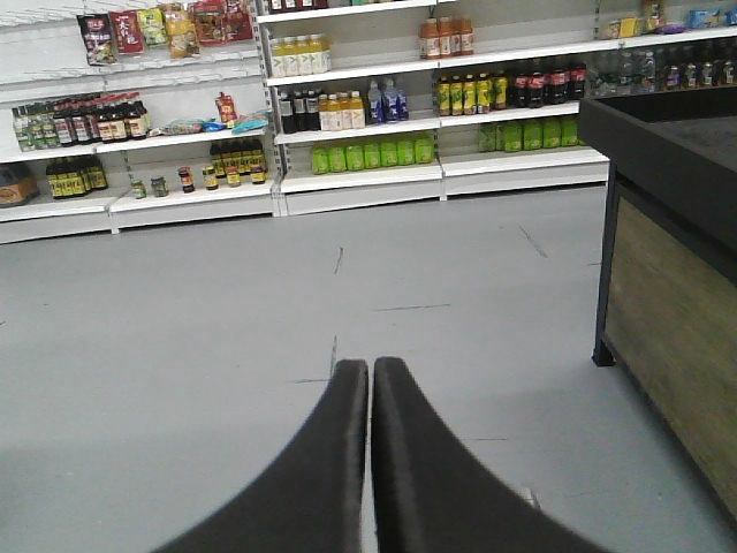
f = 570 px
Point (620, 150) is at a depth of 4.0 feet.
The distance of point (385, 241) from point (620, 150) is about 5.1 feet.
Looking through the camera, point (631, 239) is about 4.5 feet away.
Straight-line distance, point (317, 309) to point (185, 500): 3.0 feet.
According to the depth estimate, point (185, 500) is 4.4 feet from the camera.
